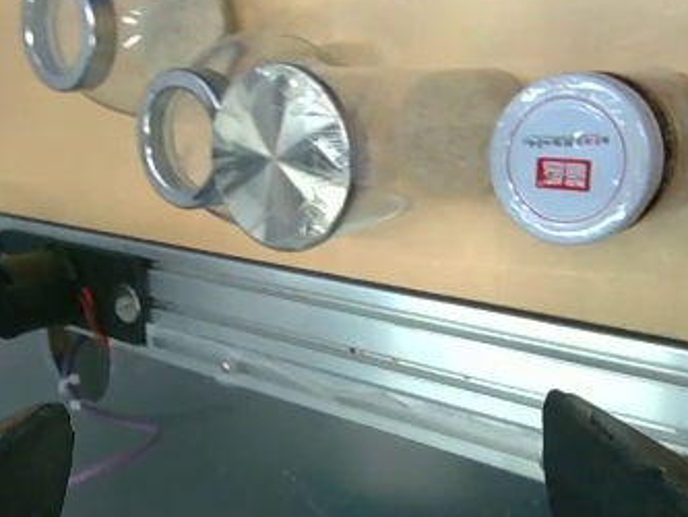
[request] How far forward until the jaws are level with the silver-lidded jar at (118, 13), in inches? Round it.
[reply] 12 inches
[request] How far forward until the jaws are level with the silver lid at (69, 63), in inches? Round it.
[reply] 12 inches
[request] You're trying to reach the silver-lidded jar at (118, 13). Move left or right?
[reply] left
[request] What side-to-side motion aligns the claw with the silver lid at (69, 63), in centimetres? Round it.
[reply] left 14 centimetres
